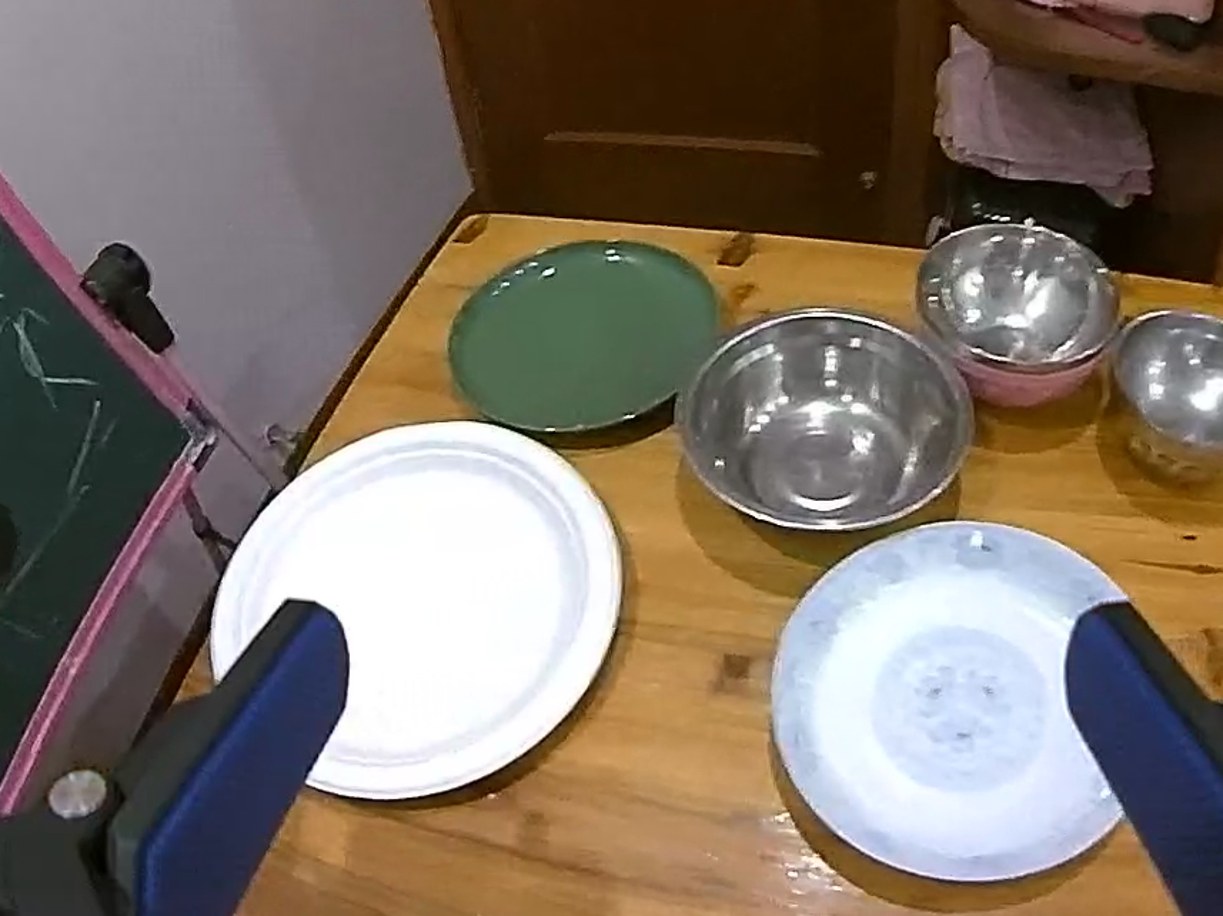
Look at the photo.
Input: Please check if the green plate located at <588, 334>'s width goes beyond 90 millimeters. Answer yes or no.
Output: Yes.
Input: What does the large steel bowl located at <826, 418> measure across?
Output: Approximately 15.3 centimeters.
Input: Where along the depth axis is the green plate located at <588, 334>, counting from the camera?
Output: Approximately 57.0 centimeters.
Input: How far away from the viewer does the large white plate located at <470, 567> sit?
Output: Approximately 44.7 centimeters.
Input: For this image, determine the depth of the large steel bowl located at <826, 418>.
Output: Approximately 49.6 centimeters.
